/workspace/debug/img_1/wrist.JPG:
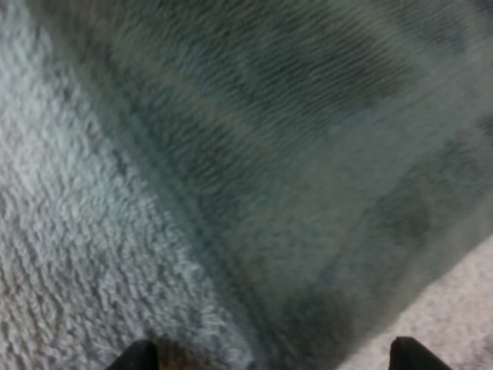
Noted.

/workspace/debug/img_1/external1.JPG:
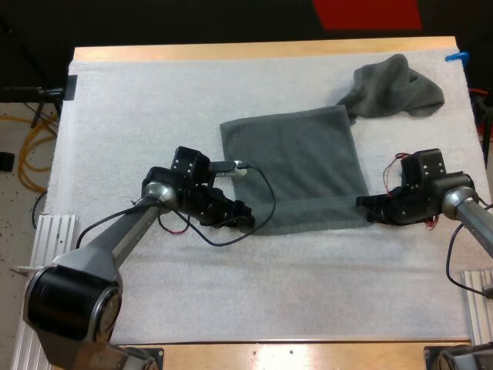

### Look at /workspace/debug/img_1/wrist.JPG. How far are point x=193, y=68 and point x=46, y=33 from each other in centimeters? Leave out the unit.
3.7

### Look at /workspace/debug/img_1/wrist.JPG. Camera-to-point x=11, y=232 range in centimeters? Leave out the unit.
10.3

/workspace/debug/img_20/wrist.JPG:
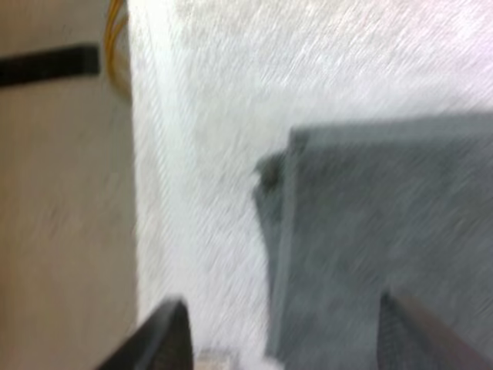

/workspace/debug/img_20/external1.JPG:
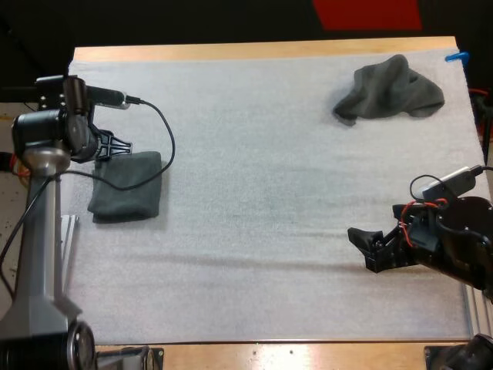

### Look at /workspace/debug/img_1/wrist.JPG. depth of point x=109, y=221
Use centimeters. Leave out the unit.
11.3

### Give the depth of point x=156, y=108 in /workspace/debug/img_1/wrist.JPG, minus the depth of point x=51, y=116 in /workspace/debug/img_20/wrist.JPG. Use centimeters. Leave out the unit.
-110.7

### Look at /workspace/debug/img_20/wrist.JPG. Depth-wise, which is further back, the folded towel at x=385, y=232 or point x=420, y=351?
folded towel at x=385, y=232

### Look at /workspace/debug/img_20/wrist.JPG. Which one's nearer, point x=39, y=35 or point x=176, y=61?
point x=176, y=61

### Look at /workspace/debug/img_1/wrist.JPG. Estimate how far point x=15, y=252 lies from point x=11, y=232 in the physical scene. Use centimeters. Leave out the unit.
0.4

